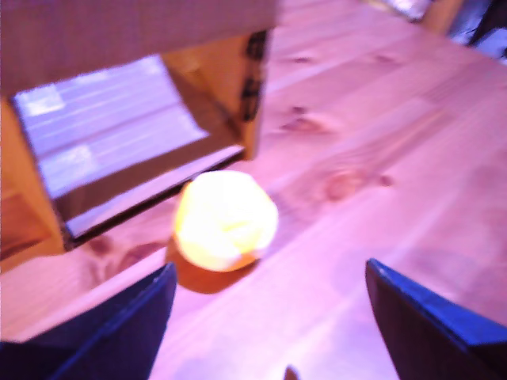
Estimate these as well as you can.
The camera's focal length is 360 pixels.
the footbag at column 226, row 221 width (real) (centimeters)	6
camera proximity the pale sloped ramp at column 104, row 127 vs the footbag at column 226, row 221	footbag
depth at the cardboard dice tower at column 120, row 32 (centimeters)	16
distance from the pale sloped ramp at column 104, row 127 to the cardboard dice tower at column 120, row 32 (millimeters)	122
